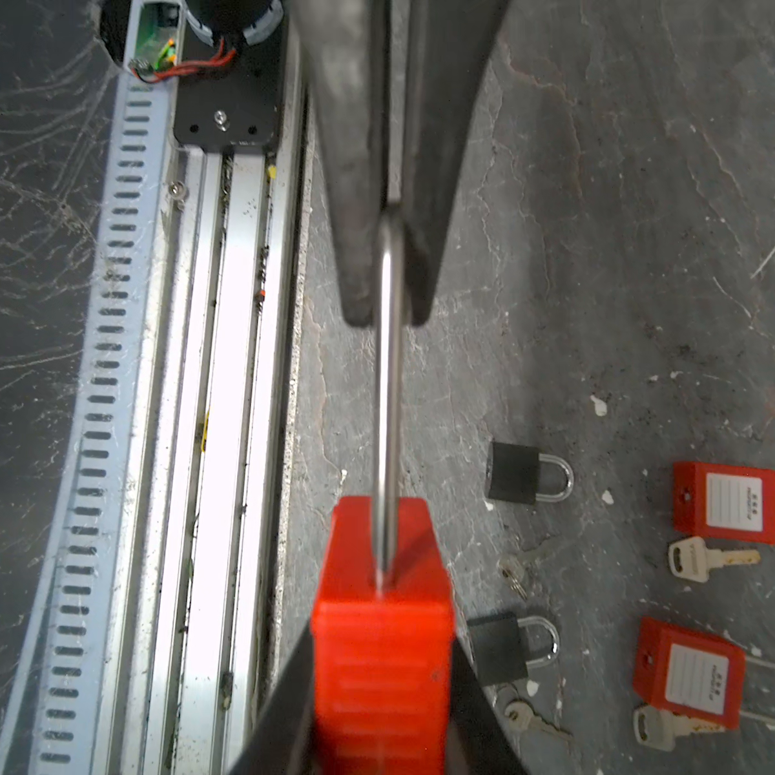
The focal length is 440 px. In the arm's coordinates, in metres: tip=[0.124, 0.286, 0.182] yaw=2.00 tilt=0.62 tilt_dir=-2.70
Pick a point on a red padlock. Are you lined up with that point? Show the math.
Red padlock: pixel (383, 644)
Going straight down, the gripper lands at: (373, 636)
Gap right in the image ~ 0.002 m
Gap up in the image ~ 0.010 m
Image right, in the arm's axes = (cos(yaw), sin(yaw)) = (cos(2.00), sin(2.00)) = (-0.416, 0.909)
Image up, in the arm's axes = (-sin(yaw), cos(yaw)) = (-0.909, -0.416)
Move = gap right * image right + gap up * image up = 0.002 * (-0.416, 0.909) + 0.010 * (-0.909, -0.416) = (-0.010, -0.002) m
New position = tip + move = (0.124, 0.286) + (-0.010, -0.002) = (0.114, 0.284) m
Distance to move = sqrt((-0.010)**2 + (-0.002)**2) = 0.010 m
Lined up (within 0.02 m)? 0.010 < 0.02, so yes
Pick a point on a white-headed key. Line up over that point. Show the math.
White-headed key: pixel (711, 557)
Going straight down, the gripper lands at: (373, 636)
Gap right in the image ~ 0.198 m
Gap up in the image ~ -0.018 m (as if seen from straight overhead; perspective puts the point's pixel above the landing spot)
Image right, in the arm's axes = (cos(yaw), sin(yaw)) = (cos(2.00), sin(2.00)) = (-0.416, 0.909)
Image up, in the arm's axes = (-sin(yaw), cos(yaw)) = (-0.909, -0.416)
Move = gap right * image right + gap up * image up = 0.198 * (-0.416, 0.909) + (-0.018) * (-0.909, -0.416) = (-0.066, 0.187) m
New position = tip + move = (0.124, 0.286) + (-0.066, 0.187) = (0.058, 0.473) m
Distance to move = sqrt((-0.066)**2 + 0.187**2) = 0.198 m
Lined up before the move (within 0.02 m)? 0.198 >= 0.02, so no
